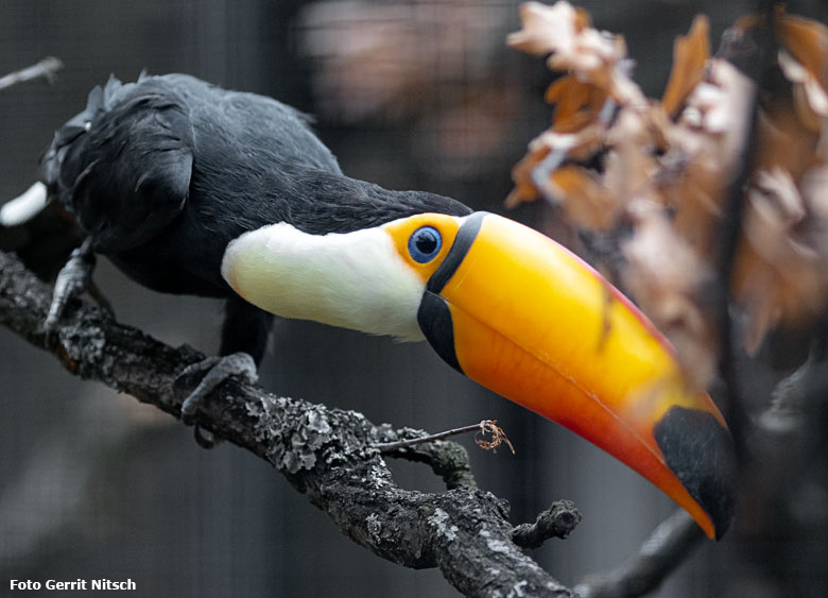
> Could you estimate how far the toco toucan at pixel (376, 271) is from the camera?
A) 139.8 cm
B) 66.8 cm
B
> For my lab report, what is the width of the toco toucan at pixel (376, 271)?
A) 16.2 cm
B) 5.4 cm
C) 9.3 cm
D) 3.1 cm
A
